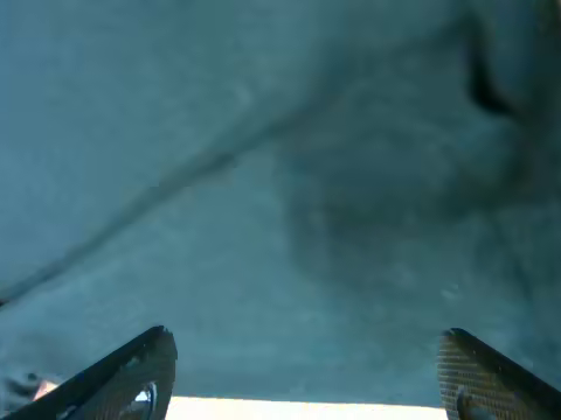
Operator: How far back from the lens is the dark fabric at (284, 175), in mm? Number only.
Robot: 134
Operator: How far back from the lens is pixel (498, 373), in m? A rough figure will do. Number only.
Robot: 0.07
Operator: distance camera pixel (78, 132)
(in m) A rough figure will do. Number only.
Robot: 0.17
